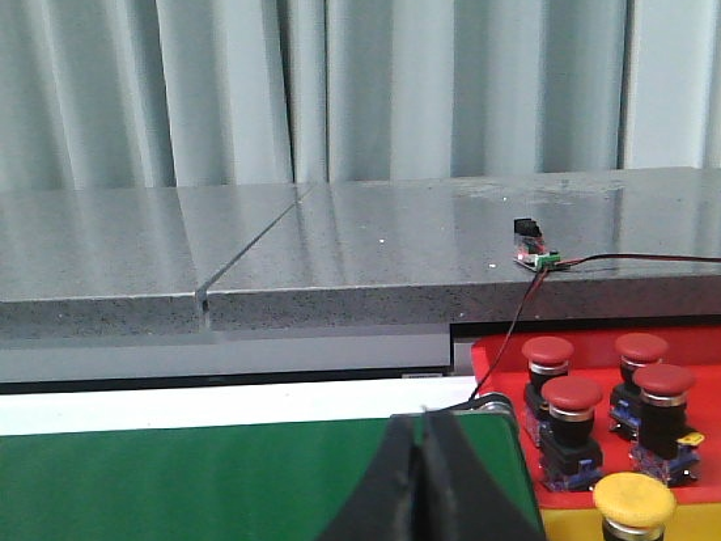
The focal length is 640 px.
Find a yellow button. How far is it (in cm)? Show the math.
Position in the image: (632, 499)
Endpoints: (594, 500), (674, 500)
Size in pixels = 674 − 594 = 80 px
True size ≈ 3.7 cm
Distance = focal length × true size / size in pixels = 640 × 3.7 / 80 = 29.6 cm
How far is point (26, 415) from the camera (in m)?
0.583
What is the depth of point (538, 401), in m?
0.479
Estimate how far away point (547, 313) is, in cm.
58.1
